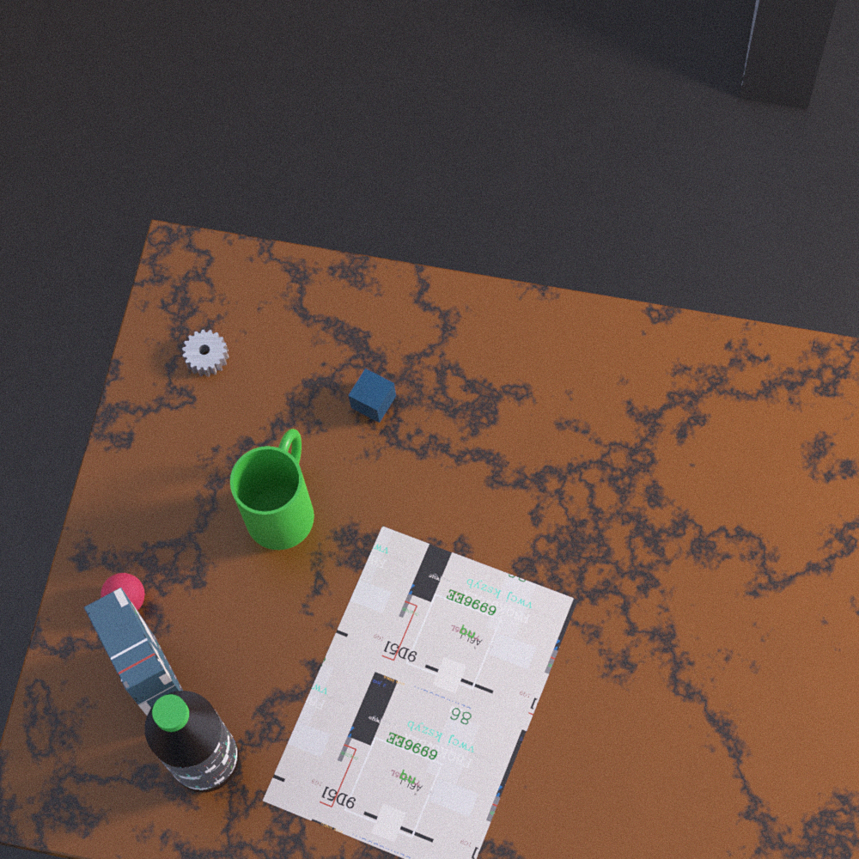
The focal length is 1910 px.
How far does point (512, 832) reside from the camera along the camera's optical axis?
5.943ft

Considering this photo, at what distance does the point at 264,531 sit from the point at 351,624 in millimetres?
128

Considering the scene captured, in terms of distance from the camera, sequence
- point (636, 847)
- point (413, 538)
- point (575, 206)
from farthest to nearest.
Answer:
point (575, 206) > point (413, 538) > point (636, 847)

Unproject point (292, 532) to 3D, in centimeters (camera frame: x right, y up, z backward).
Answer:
(-13.5, -10.1, -188.6)

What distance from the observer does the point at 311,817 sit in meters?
1.825

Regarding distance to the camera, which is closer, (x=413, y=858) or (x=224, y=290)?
(x=413, y=858)

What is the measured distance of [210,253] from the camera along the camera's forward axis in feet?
6.717

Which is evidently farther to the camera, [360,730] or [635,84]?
[635,84]

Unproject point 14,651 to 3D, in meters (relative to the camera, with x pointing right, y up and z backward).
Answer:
(-0.610, -0.326, -2.811)

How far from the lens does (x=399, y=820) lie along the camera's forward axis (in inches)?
71.65

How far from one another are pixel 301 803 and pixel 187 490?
34.3cm

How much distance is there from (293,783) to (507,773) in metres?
0.205

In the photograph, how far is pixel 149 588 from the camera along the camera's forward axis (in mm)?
1915

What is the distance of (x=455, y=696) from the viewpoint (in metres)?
1.861

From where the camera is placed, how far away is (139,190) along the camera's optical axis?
308.1 cm

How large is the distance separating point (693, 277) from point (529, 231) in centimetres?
26.8

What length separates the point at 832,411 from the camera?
6.402 feet

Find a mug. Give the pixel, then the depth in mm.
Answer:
(271, 490), 1942 mm
